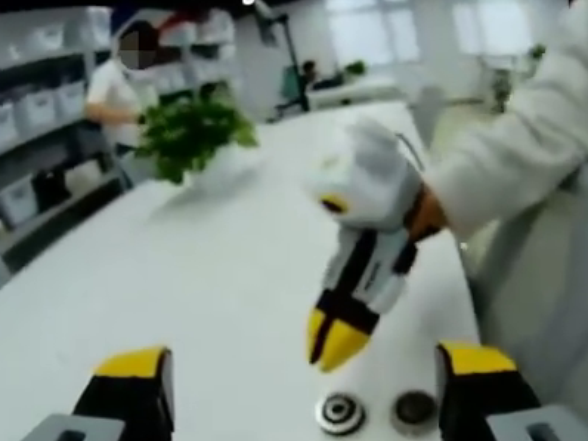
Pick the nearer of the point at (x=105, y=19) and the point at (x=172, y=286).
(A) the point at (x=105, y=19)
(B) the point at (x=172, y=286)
B

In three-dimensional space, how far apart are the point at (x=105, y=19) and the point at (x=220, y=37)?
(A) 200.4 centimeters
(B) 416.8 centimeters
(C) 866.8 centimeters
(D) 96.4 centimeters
A

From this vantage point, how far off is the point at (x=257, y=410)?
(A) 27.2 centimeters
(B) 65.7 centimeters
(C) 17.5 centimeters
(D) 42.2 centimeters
A

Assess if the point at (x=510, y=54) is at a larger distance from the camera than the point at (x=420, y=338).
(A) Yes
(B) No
A

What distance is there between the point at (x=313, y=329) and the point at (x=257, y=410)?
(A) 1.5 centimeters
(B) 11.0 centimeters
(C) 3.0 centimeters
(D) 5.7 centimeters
B

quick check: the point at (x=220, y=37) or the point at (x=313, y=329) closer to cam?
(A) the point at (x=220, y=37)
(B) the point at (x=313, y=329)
B

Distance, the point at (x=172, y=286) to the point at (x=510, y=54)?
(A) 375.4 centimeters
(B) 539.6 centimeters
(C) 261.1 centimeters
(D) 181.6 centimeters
B

